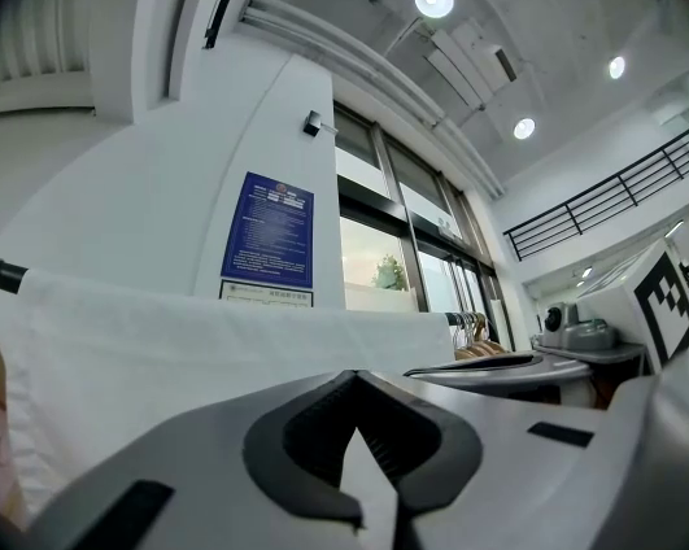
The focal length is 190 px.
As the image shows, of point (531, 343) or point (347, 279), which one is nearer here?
point (347, 279)

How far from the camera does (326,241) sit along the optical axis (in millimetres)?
787

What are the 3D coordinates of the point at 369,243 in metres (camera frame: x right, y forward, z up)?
(0.194, 1.532, 0.253)

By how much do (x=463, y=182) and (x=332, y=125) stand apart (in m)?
3.95

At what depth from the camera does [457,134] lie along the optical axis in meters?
2.87

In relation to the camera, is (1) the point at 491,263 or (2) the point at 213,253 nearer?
(2) the point at 213,253

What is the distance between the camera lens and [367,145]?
2.39 meters

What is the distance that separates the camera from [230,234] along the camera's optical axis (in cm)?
57.9

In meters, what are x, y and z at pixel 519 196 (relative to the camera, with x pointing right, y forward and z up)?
(4.487, 3.803, 2.052)

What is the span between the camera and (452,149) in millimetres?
3191

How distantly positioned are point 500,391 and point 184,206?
79.7 cm

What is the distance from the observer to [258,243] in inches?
24.53

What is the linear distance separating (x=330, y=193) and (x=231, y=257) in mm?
560

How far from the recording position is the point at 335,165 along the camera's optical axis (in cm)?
102.7

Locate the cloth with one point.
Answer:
[171, 336]

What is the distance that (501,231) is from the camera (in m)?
4.11

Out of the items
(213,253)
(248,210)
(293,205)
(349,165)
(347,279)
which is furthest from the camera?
(349,165)

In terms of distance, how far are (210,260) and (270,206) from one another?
0.30 m
